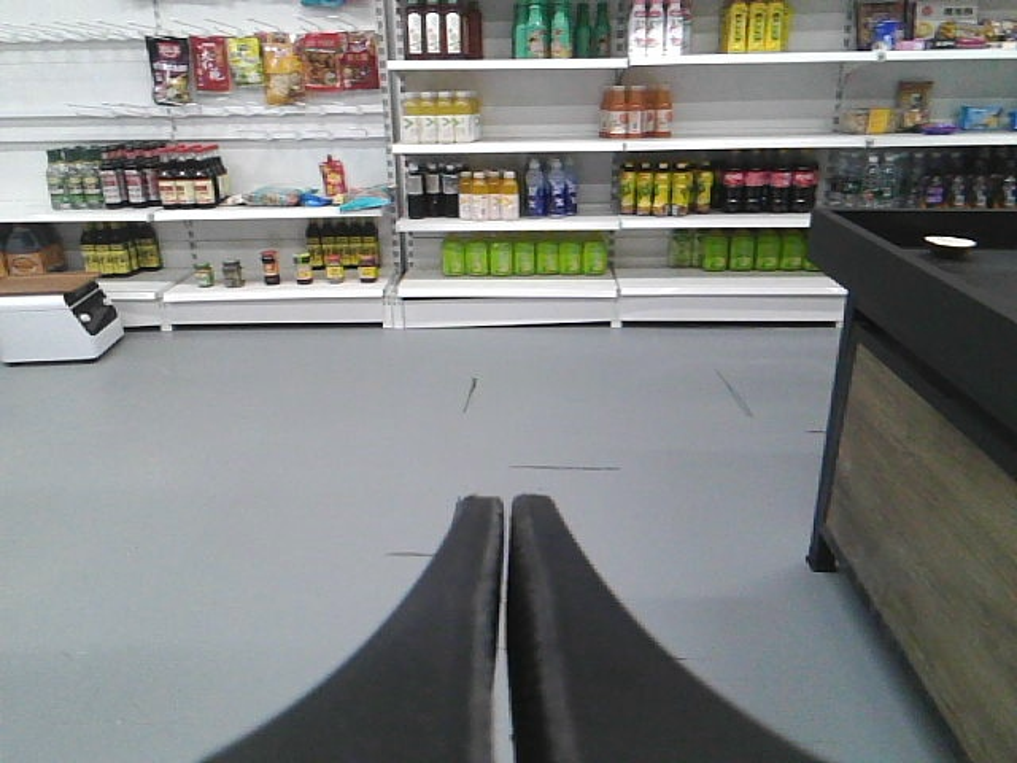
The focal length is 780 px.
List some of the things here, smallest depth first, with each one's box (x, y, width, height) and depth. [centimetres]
- yellow bottle: [451, 91, 24, 52], 299.0 cm
- green bottle: [574, 0, 19, 59], 312.2 cm
- green bottle: [591, 2, 21, 55], 314.6 cm
- snack bag: [302, 32, 44, 59], 321.2 cm
- snack bag: [146, 37, 46, 68], 321.7 cm
- snack bag: [259, 32, 46, 73], 321.7 cm
- snack bag: [227, 37, 37, 50], 322.3 cm
- snack bag: [342, 32, 38, 59], 322.5 cm
- snack bag: [189, 37, 43, 55], 322.8 cm
- small glass jar: [222, 259, 23, 29], 323.6 cm
- small glass jar: [294, 253, 19, 32], 326.3 cm
- green bottle: [755, 229, 27, 43], 326.8 cm
- green bottle: [729, 229, 27, 43], 327.7 cm
- green bottle: [701, 230, 28, 42], 328.8 cm
- small glass jar: [194, 262, 21, 26], 329.1 cm
- green bottle: [442, 237, 24, 40], 330.2 cm

